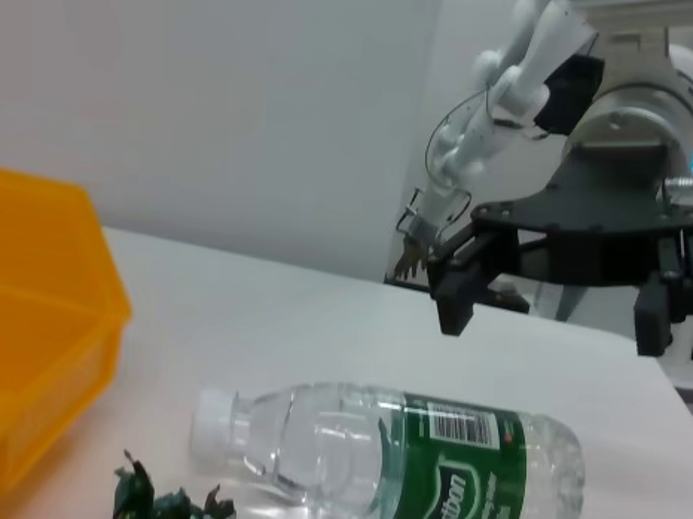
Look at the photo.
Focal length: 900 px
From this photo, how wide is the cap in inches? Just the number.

0.8

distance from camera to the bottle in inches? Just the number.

16.6

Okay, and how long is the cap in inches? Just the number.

1.5

